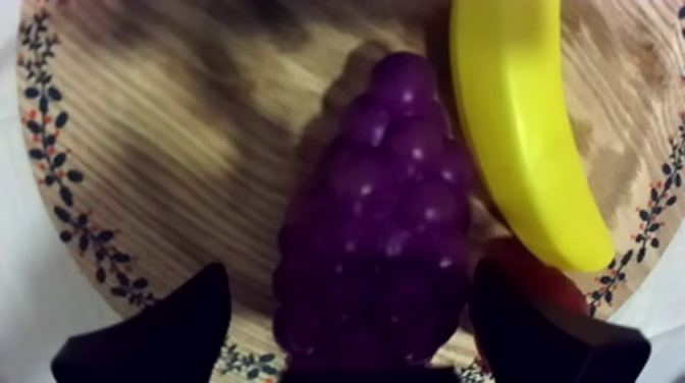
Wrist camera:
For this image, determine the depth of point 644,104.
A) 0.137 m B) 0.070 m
A)

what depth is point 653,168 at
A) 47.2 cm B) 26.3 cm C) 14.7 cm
C)

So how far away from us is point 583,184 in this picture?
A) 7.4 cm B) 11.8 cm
B)

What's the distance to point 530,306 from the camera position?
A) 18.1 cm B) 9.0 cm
B)

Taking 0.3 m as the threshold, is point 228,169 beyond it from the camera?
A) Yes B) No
B)

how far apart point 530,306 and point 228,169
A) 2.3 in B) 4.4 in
B)

